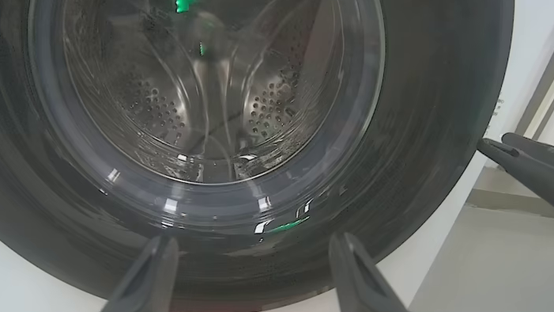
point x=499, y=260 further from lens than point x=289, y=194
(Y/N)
Y

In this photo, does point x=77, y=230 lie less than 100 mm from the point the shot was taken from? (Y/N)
N

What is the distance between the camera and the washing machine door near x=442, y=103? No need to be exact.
331 mm

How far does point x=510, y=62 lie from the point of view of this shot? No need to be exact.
371 mm

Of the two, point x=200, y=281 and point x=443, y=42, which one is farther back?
Point x=200, y=281

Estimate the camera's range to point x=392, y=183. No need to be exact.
363 mm

